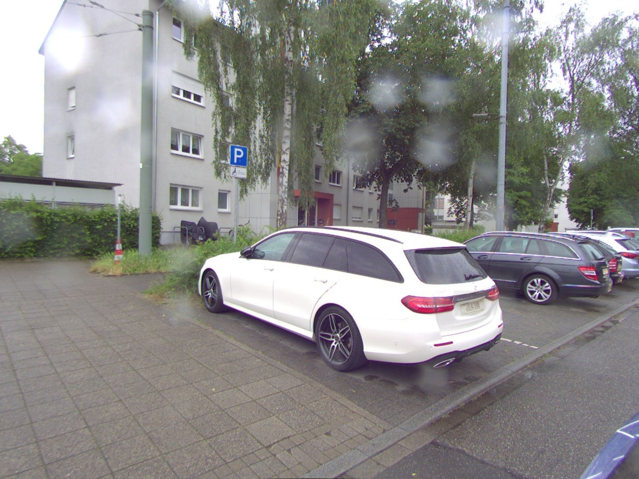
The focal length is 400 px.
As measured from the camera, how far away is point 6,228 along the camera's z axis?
10.8 m

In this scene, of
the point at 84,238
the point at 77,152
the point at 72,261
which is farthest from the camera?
the point at 77,152

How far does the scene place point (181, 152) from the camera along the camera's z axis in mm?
19712

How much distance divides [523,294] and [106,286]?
29.7ft

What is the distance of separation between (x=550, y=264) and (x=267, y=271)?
247 inches

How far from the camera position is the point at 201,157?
68.0ft

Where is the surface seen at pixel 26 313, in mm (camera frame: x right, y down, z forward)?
(-4221, 1028, 5637)

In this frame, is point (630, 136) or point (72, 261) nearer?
point (72, 261)

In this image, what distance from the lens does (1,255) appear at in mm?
10767

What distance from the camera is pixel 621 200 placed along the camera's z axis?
197 feet

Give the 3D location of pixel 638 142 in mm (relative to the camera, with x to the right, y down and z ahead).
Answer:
(23029, -6778, 29112)

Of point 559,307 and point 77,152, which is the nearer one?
point 559,307

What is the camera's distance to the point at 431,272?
3849 mm

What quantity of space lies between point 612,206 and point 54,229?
6996 cm

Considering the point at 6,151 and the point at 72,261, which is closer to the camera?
the point at 72,261

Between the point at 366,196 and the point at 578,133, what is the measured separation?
16647mm

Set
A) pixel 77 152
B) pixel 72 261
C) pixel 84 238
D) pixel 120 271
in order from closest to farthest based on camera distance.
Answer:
pixel 120 271 < pixel 72 261 < pixel 84 238 < pixel 77 152

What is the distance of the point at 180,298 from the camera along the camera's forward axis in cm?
697

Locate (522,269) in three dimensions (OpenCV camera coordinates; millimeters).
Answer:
(4374, 619, 8650)

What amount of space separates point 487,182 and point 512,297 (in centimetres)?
2426

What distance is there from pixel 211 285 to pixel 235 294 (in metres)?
0.77

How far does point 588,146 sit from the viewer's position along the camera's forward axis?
29458 millimetres

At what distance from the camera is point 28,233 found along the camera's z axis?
11203mm
